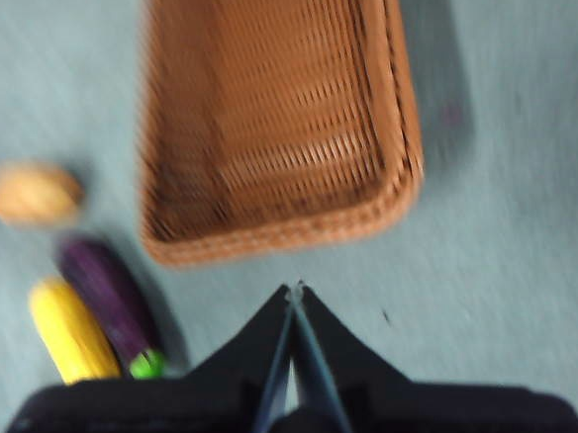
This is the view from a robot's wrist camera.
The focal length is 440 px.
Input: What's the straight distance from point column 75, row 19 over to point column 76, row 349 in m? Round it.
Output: 0.34
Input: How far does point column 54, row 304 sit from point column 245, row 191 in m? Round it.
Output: 0.19
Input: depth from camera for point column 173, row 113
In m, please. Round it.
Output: 0.32
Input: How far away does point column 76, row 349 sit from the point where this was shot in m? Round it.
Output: 0.36
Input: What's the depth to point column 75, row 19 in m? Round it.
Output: 0.48
